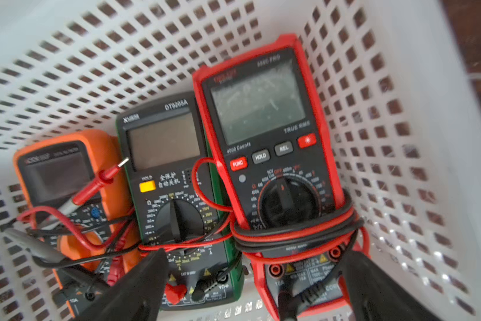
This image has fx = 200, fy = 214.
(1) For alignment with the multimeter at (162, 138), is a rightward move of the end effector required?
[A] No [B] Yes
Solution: [A] No
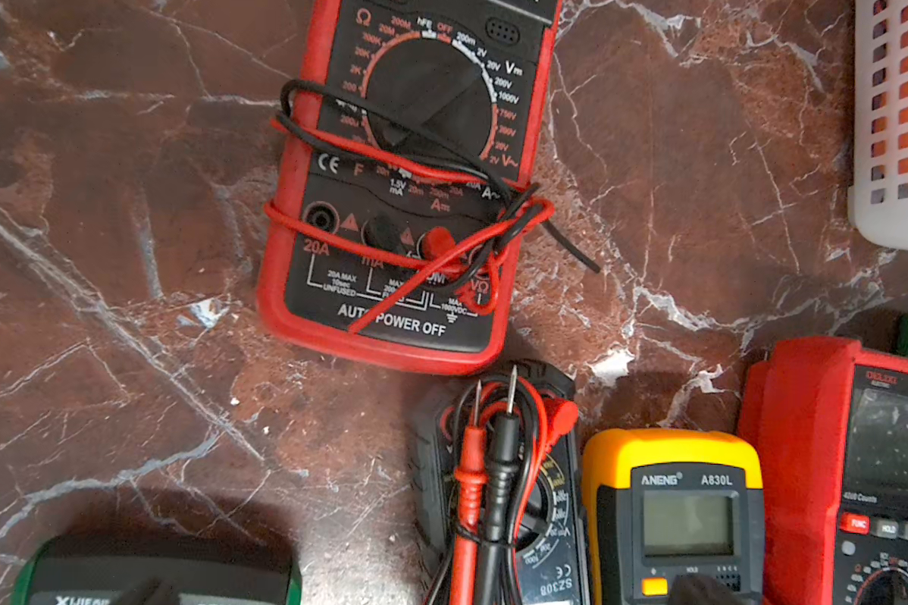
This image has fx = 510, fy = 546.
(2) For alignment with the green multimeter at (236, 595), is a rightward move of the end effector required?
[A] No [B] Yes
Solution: [A] No
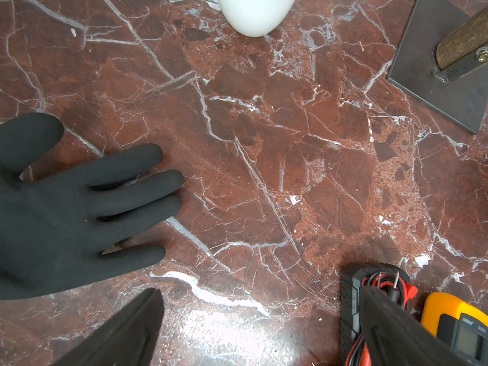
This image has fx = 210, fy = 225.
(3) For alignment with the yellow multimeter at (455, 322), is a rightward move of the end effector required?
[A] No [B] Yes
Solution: [B] Yes
